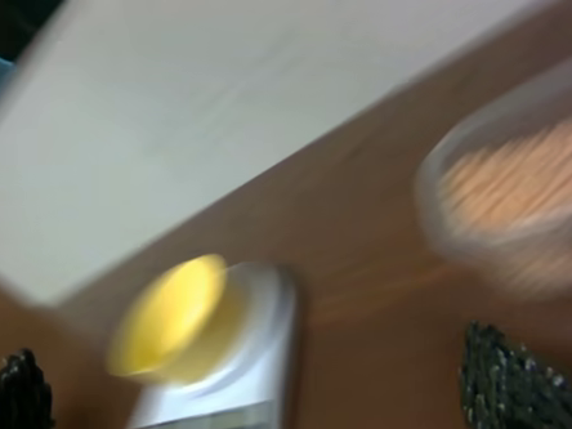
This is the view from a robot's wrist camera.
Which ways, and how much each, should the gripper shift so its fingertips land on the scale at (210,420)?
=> Left 2.3 cm, down 19.3 cm, forward 15.7 cm.
